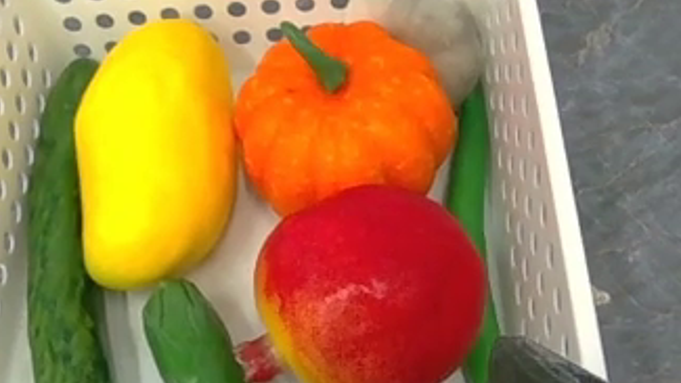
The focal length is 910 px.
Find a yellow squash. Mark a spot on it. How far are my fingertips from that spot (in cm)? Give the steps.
Where the fingertips would meet: pixel (226, 354), depth ≈ 15.0 cm
Yellow squash: pixel (151, 155), depth ≈ 33.3 cm
Forward = object depth - fingertip depth = 33.3 - 15.0 = 18.3 cm
Right of the fingertips ≈ -2.9 cm
Down from the fingertips ≈ -5.2 cm
Straight-line distance = sqrt(forward^2 + right^2 + down^2) = sqrt(18.3^2 + (-2.9)^2 + (-5.2)^2) = 19.2 cm
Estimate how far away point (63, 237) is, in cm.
34.5
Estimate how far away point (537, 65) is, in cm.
28.7
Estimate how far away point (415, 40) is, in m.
0.35
